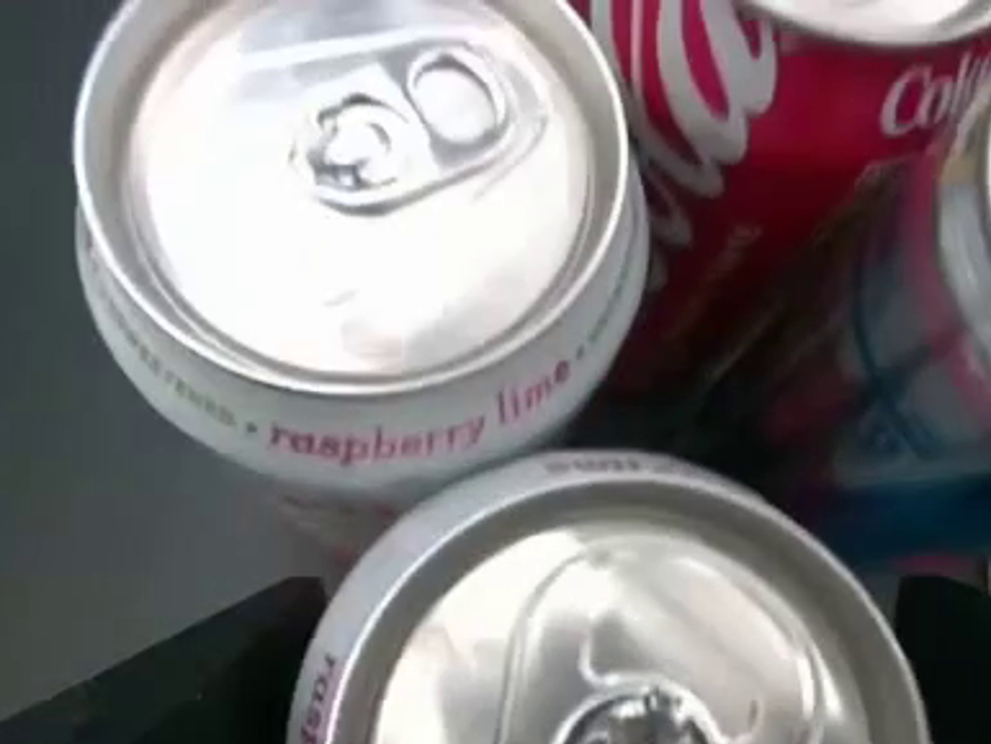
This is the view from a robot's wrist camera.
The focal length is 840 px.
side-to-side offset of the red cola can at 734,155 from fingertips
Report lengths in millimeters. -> right by 16 mm
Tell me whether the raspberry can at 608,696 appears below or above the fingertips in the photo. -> below
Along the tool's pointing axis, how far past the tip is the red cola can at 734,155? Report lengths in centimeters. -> roughly 1.9 cm
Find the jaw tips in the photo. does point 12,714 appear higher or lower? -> lower
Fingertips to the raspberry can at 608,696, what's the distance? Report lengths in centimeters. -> roughly 3.9 cm
